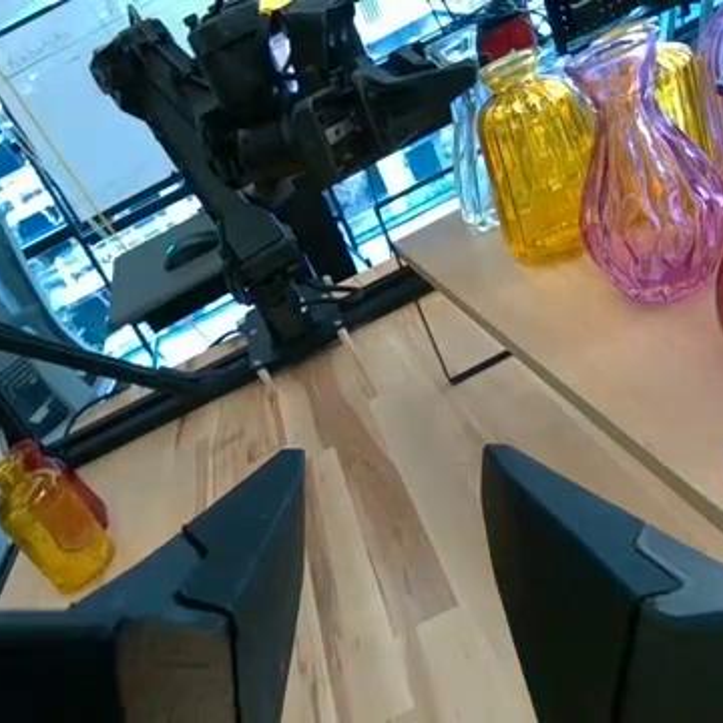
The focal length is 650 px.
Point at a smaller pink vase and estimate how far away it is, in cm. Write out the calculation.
Pixel: (657, 209)
Edge pixels: (583, 54), (690, 292)
Size in the image = sqrt((690 - 583)^2 + (292 - 54)^2) = 261 px
Physical size ≈ 11.4 cm
Depth = focal length * physical size / size in the image = 650 * 11.4 / 261 = 28.4 cm
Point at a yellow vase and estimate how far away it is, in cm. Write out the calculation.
Pixel: (533, 119)
Edge pixels: (535, 57), (535, 262)
Size in the image = 262 - 57 = 205 px
Physical size ≈ 11.1 cm
Depth = focal length * physical size / size in the image = 650 * 11.1 / 205 = 35.2 cm
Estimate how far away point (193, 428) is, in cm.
76.5
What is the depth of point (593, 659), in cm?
6.9
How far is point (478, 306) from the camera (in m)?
0.38
